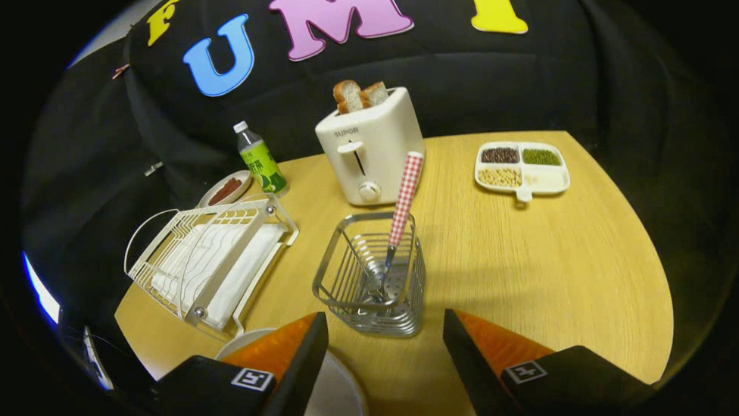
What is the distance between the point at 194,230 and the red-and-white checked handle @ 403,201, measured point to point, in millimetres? 616 millimetres
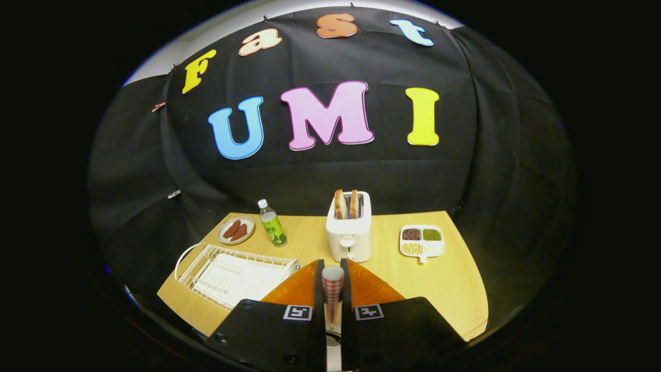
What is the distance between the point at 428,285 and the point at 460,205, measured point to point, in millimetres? 674 millimetres
